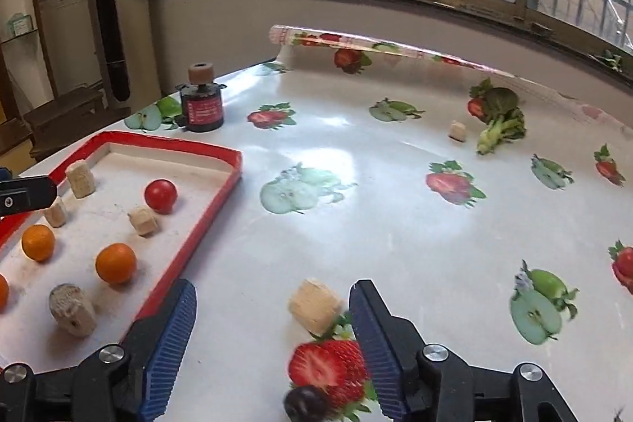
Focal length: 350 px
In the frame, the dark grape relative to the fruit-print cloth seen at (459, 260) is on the left.
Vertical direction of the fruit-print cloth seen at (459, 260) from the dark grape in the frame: up
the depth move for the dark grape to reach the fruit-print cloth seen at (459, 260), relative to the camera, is farther
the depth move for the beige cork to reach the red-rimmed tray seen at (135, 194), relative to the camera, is farther
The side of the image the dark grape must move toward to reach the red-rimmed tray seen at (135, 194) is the left.
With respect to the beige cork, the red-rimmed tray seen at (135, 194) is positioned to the left in the frame.
